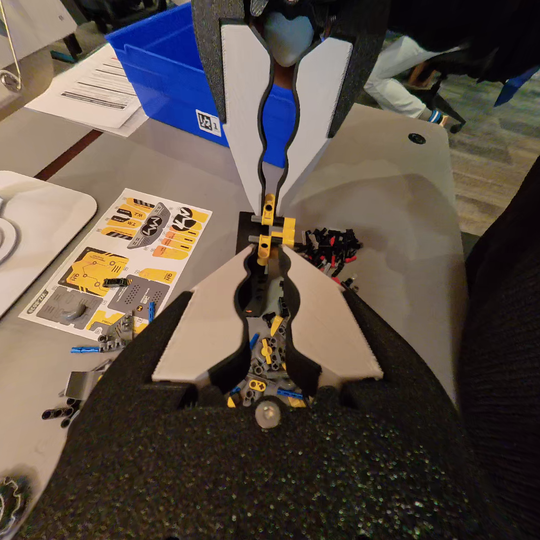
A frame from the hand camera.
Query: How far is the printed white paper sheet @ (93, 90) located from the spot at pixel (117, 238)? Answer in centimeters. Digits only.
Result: 35.3
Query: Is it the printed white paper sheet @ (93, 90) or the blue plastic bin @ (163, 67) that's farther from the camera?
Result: printed white paper sheet
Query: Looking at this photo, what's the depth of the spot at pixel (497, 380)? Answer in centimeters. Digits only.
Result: 17.5
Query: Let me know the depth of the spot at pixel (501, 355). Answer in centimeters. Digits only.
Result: 17.8
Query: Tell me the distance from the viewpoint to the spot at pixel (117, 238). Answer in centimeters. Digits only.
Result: 27.9
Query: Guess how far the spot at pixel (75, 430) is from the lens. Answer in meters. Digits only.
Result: 0.052
